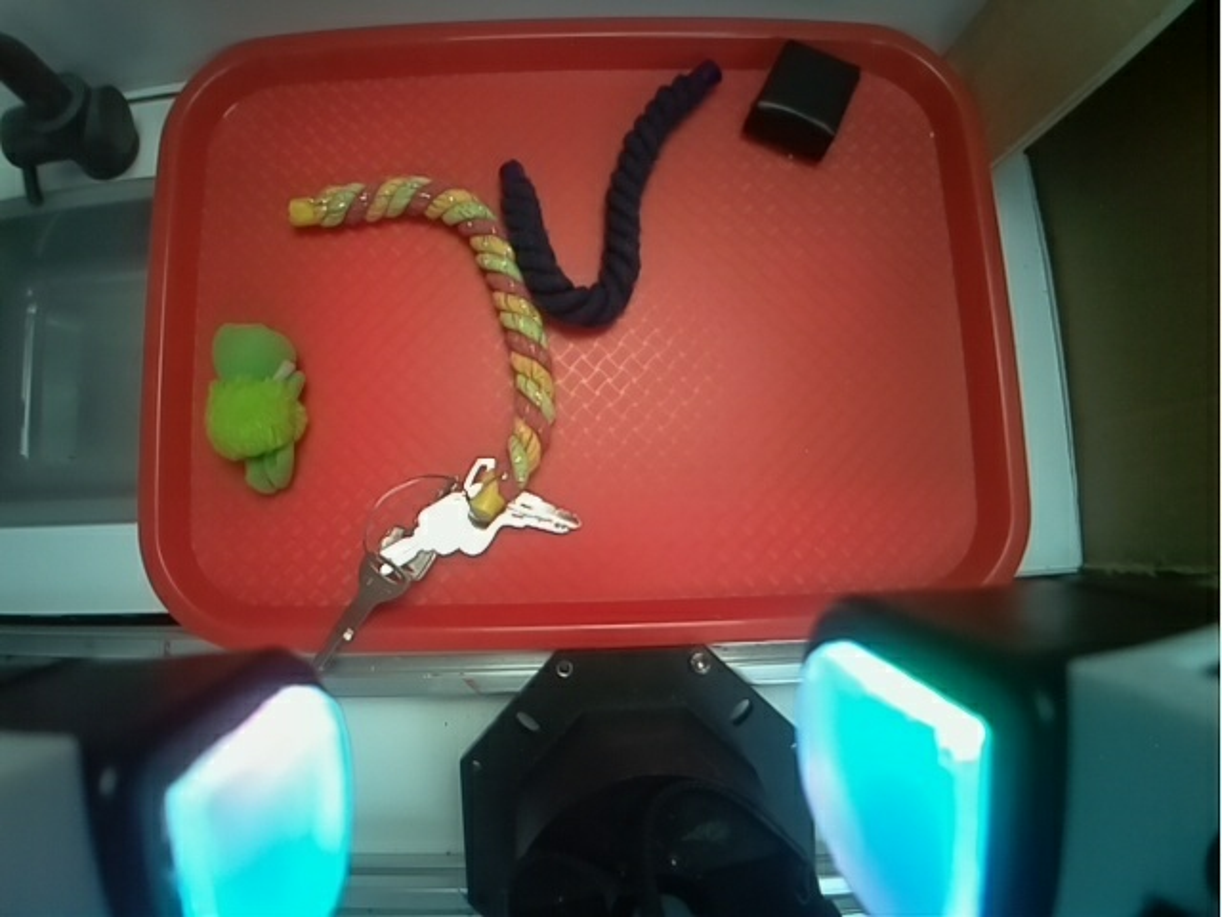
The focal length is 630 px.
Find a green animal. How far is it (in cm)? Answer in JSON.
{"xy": [260, 405], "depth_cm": 28.7}
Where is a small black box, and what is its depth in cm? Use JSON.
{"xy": [799, 100], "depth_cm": 30.1}
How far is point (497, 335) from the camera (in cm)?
30.8
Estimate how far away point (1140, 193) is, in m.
0.260
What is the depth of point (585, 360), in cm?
30.6
